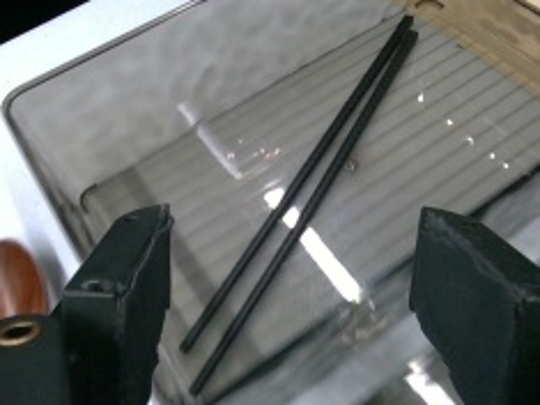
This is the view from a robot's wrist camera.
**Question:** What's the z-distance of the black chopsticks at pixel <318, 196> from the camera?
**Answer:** 252 mm

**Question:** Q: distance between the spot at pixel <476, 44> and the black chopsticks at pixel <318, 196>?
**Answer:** 142 mm

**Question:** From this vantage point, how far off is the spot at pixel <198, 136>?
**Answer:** 281 mm

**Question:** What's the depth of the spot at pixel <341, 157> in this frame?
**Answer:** 261 mm

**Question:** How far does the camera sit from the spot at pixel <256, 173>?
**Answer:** 265 mm

